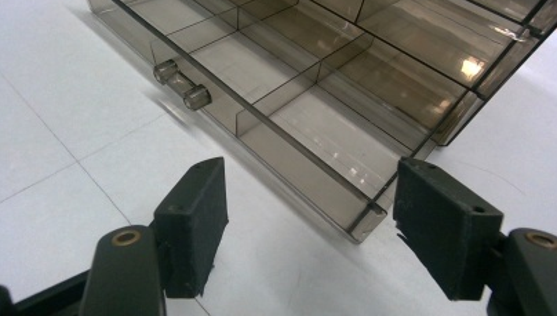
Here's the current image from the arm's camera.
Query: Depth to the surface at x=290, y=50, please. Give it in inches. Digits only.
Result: 8.3
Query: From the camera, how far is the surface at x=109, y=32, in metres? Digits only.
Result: 0.198
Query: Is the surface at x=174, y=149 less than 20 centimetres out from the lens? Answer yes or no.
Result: yes
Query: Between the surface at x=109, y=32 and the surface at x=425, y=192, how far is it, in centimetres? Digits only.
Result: 21.3
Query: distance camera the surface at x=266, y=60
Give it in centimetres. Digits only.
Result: 20.1
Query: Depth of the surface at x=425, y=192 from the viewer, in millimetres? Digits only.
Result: 78
